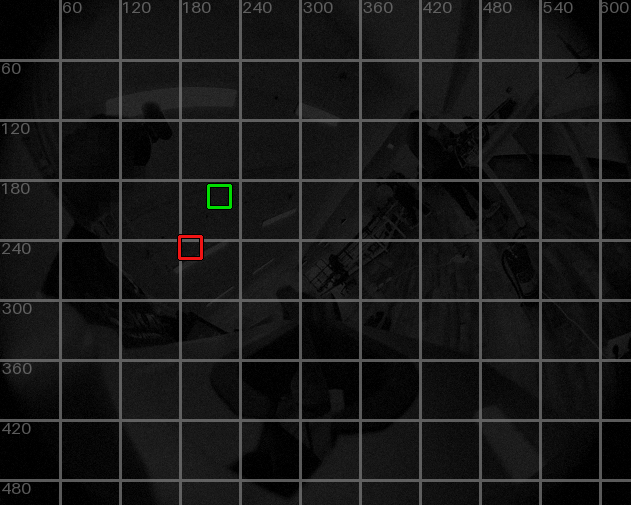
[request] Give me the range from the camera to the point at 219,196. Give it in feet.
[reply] 8.9 feet
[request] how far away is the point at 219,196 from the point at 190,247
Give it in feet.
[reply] 5.1 feet
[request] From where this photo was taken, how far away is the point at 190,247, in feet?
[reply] 10.0 feet
